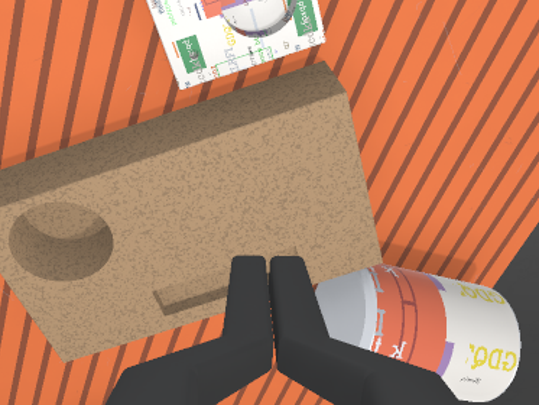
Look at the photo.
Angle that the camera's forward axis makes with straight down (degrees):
38°
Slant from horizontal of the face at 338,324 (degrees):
90°
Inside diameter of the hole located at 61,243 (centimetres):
5.3 centimetres
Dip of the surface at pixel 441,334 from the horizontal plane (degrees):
42°
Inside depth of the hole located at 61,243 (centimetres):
3.6 centimetres
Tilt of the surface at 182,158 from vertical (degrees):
90°
